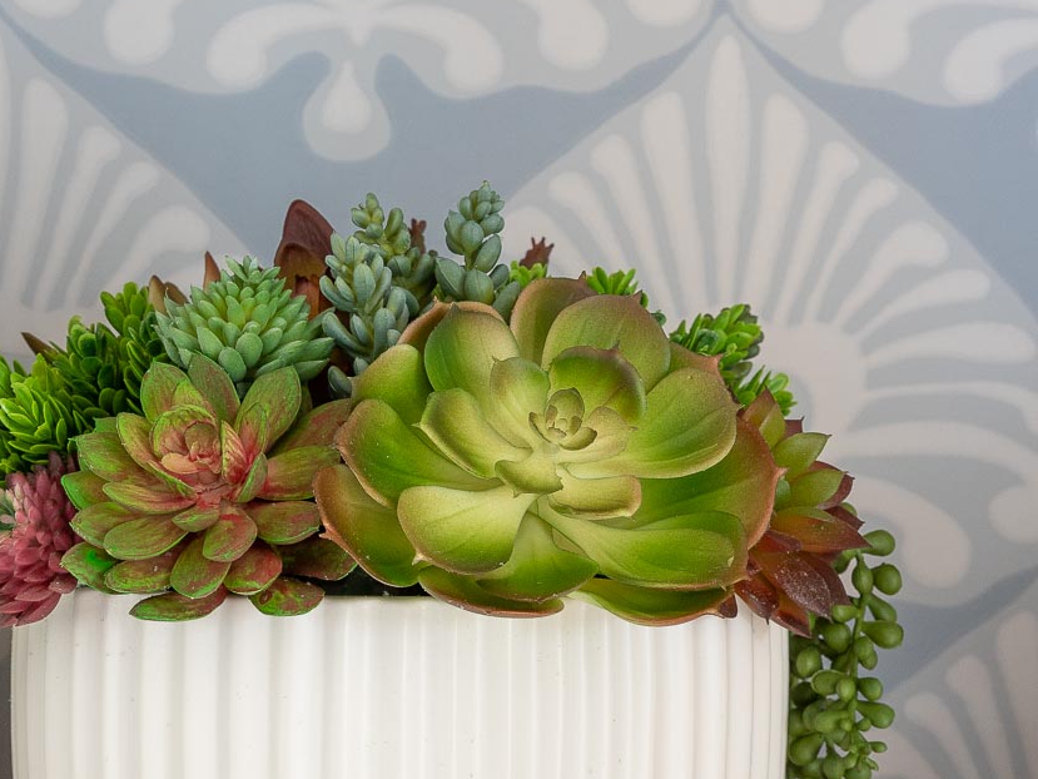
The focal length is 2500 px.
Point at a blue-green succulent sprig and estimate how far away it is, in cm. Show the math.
Position in the image: (361, 308)
Opposite edges: (347, 393), (362, 239)
Size in pixels = sqrt((362 - 347)^2 + (393 - 239)^2) = 155 px
True size ≈ 3.9 cm
Distance from the camera = focal length * true size / size in pixels = 2500 * 3.9 / 155 = 62.9 cm
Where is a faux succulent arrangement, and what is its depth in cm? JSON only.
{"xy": [445, 475], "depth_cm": 59.6}
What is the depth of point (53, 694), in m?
0.638
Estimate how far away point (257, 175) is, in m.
0.818
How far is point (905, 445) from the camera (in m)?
0.822
